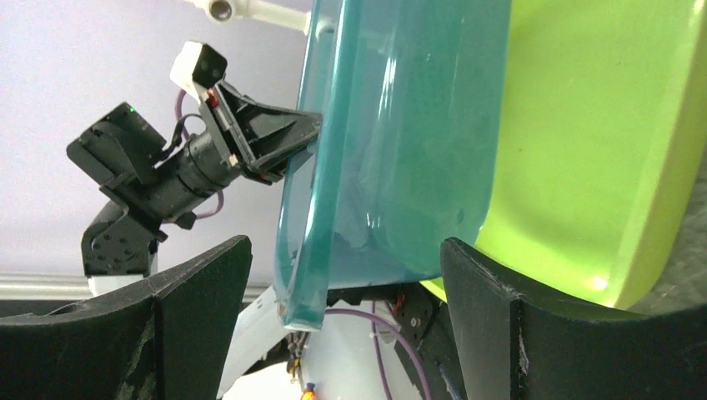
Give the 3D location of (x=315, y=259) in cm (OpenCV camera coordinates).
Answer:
(-2.1, 2.9, 17.0)

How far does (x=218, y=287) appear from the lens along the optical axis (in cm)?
11.7

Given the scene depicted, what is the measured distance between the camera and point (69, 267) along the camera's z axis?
2.183 feet

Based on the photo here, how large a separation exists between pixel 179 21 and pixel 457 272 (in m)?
0.607

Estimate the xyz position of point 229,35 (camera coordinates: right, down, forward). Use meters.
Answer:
(-0.210, -0.263, 0.579)

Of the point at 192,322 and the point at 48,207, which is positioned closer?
the point at 192,322

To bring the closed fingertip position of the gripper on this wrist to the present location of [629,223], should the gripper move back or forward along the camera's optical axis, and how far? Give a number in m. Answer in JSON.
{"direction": "forward", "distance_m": 0.029}

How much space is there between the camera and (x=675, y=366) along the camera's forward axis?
43 mm

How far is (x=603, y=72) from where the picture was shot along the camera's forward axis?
0.285 m

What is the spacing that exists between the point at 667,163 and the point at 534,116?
18.5 centimetres

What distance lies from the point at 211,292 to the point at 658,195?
0.204 metres

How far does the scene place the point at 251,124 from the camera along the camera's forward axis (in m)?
0.343

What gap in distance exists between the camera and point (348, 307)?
23.94 inches

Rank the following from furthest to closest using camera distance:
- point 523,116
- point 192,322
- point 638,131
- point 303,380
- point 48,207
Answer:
point 303,380
point 48,207
point 523,116
point 638,131
point 192,322

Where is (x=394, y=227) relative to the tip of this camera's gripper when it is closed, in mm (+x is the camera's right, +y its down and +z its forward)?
(25, -2, 50)

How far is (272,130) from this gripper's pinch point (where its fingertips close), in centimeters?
22.0

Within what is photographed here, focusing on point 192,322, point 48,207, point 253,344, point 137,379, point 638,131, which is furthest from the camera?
point 48,207

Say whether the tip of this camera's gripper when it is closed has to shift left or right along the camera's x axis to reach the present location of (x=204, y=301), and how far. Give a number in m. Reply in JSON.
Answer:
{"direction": "left", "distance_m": 0.040}

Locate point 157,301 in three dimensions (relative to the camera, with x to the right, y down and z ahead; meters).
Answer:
(-0.047, 0.024, 0.082)

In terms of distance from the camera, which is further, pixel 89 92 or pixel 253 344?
pixel 89 92

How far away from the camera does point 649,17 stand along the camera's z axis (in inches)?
10.17

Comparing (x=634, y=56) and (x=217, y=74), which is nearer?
(x=634, y=56)

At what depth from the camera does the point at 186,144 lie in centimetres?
36.1

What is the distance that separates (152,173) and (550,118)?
0.383 meters

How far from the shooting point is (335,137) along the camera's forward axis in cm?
16.5

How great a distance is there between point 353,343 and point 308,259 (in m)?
0.543

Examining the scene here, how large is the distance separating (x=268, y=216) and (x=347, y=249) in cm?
58.6
